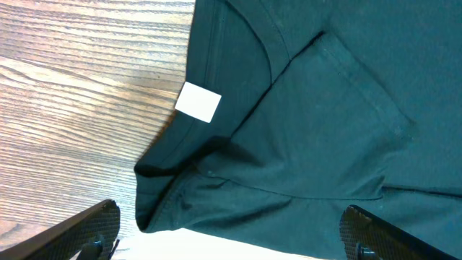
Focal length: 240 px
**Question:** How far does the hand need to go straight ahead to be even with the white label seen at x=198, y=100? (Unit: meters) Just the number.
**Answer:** 0.13

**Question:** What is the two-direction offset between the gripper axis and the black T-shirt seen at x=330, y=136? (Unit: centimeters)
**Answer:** 10 right and 4 down

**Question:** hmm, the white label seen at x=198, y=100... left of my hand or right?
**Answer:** left

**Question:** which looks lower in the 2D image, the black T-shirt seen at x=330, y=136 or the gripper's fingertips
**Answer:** the gripper's fingertips

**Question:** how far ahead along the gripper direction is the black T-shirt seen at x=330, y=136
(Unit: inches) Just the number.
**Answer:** 5

